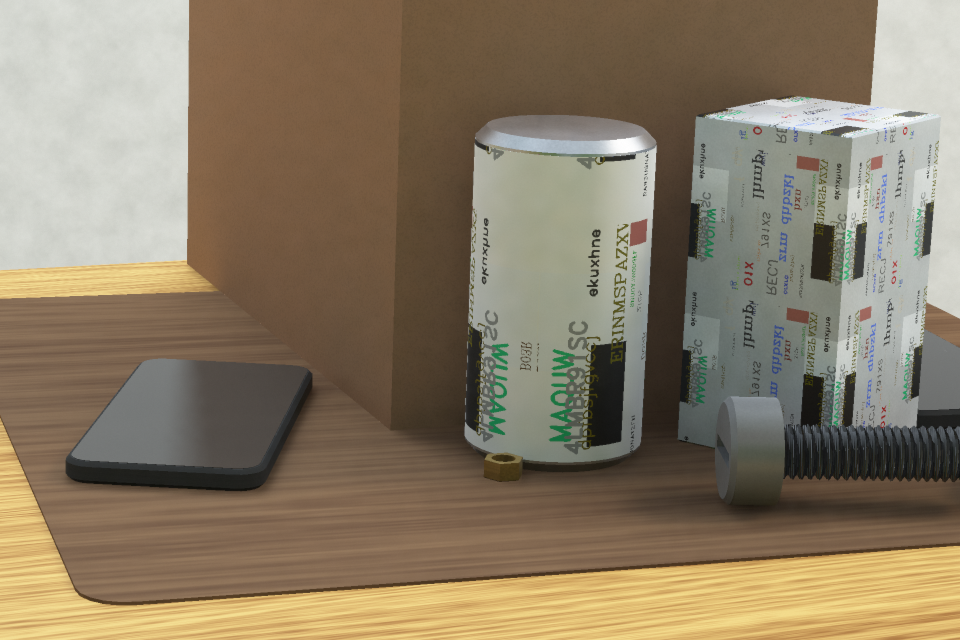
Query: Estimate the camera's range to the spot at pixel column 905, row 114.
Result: 0.933 m
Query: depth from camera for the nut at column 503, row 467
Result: 0.885 m
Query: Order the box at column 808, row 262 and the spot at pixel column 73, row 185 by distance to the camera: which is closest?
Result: the box at column 808, row 262
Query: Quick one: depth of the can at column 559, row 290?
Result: 0.880 m
